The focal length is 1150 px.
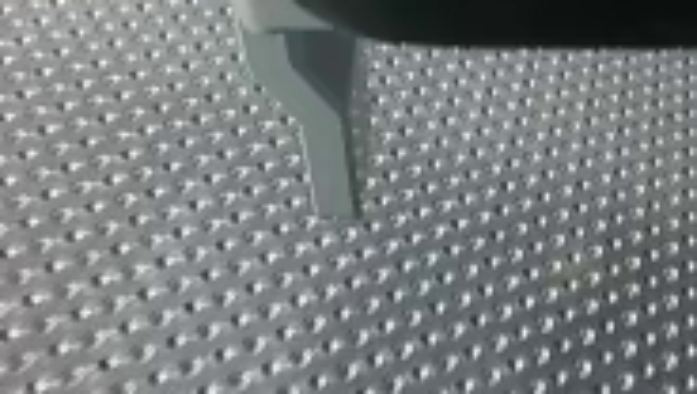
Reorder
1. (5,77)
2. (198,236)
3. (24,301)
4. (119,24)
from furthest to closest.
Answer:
(119,24) → (5,77) → (198,236) → (24,301)

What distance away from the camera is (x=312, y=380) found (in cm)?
48.4

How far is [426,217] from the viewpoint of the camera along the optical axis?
1.863 ft

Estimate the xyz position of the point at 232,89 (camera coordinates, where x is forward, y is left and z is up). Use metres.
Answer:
(0.614, 0.060, 0.057)

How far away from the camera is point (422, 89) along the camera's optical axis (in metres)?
0.65

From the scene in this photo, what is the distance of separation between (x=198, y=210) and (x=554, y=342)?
6.87 inches

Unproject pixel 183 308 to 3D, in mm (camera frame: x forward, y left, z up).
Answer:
(500, 69, -47)

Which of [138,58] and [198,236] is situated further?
[138,58]

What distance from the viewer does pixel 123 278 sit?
506 millimetres

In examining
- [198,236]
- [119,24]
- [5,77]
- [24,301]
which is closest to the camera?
[24,301]

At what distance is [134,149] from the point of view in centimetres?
56.6

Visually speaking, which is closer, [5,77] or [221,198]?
[221,198]

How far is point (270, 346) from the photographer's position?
0.49 m

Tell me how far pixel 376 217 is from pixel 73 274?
142 millimetres

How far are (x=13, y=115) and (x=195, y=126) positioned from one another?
84 mm

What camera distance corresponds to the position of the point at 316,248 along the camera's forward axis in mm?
538

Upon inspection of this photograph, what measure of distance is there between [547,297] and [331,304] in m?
0.11

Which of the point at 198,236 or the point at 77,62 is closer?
the point at 198,236

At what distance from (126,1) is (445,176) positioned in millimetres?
208

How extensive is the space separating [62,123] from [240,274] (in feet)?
0.41

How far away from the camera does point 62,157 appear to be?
1.818ft

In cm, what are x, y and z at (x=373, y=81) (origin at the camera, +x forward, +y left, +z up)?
(64.4, -1.4, 6.5)

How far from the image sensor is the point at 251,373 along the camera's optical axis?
1.573 feet
